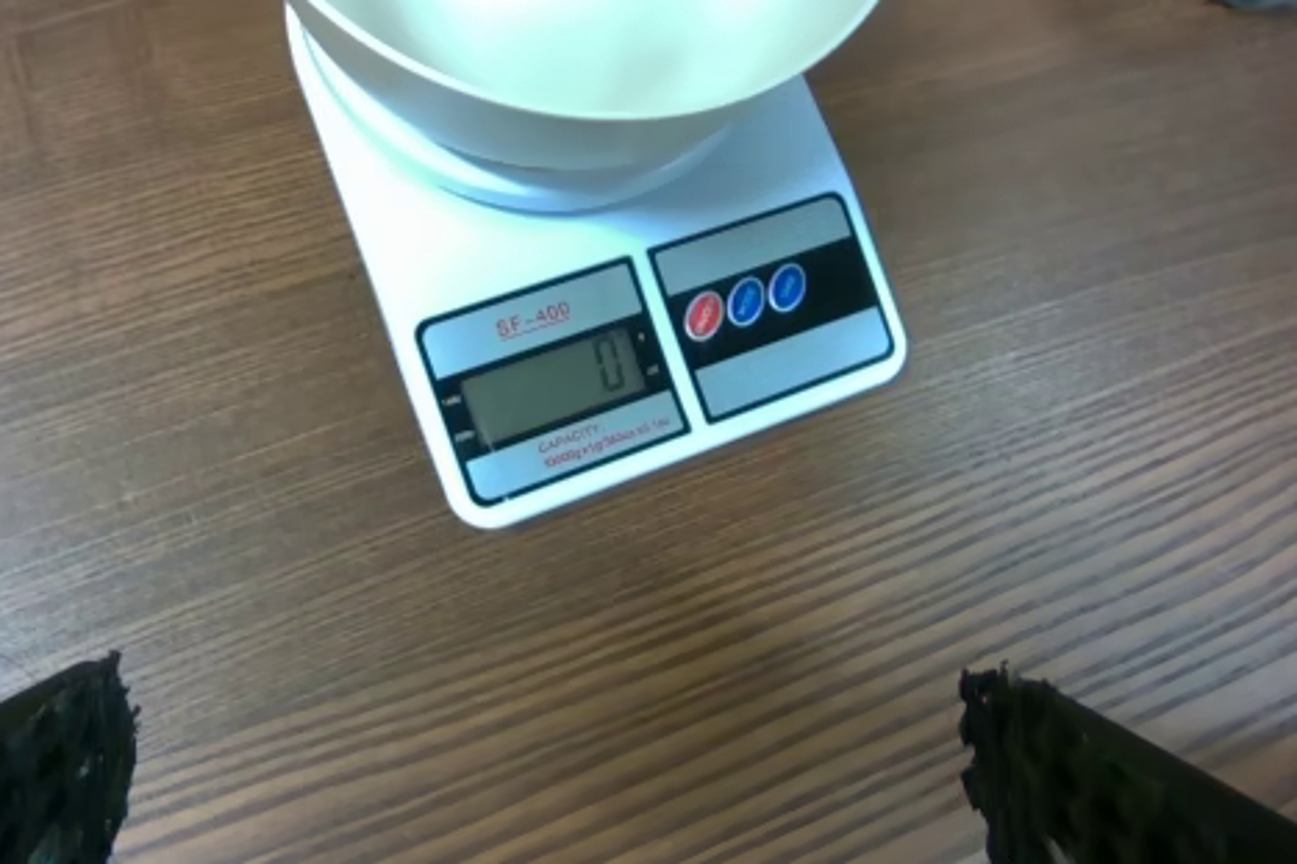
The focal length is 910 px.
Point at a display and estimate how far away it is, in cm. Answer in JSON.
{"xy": [554, 384], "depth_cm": 26.0}
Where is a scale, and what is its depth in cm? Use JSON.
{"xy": [640, 312], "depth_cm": 26.7}
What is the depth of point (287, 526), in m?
0.26
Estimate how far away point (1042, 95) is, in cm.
33.1
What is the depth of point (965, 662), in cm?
28.5
